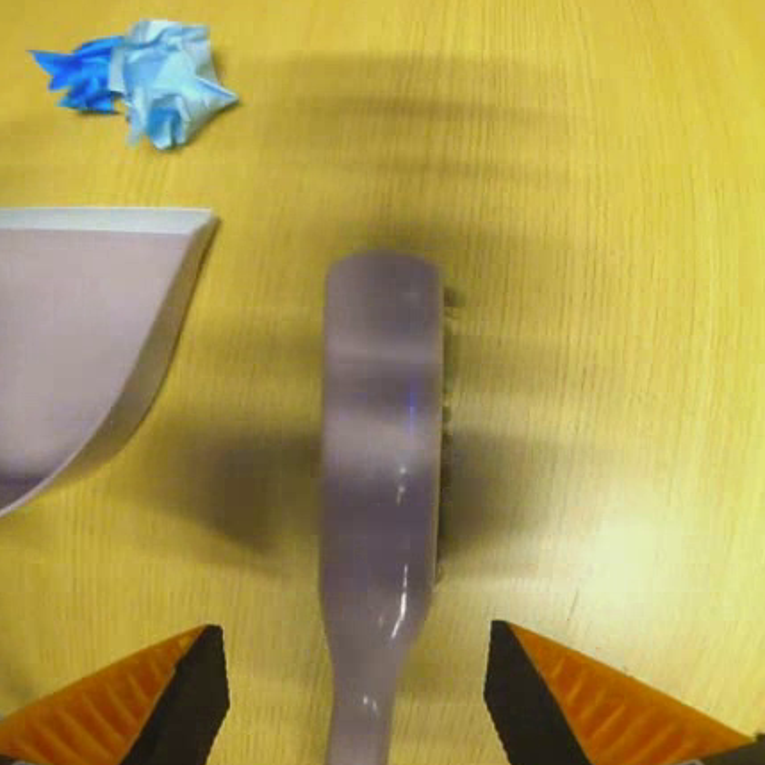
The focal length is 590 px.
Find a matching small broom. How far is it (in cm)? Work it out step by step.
Position in the image: (378, 443)
Opposite edges: (320, 581), (432, 585)
Span in the image = √((432 − 320)² + (585 − 581)²) = 112 px
Real span ≈ 3.2 cm
Distance from the camera = focal length × real span / span in the image = 590 × 3.2 / 112 = 16.9 cm
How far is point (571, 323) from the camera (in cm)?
18.6
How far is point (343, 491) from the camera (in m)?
0.162
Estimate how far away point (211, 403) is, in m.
0.221
